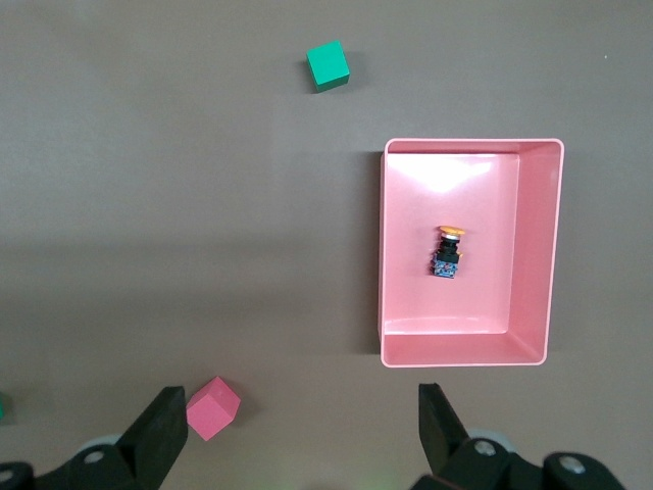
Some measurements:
- Range to the surface at (26, 332) (m)? Number only.
= 0.655
- Find the tray. Give the pixel, then the depth in m.
= (536, 246), 0.597 m
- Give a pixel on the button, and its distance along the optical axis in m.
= Not in frame.
- I'd like the distance from the camera to the surface at (343, 365). In m, please. Number only.
= 0.672
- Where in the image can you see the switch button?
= Not in this picture.
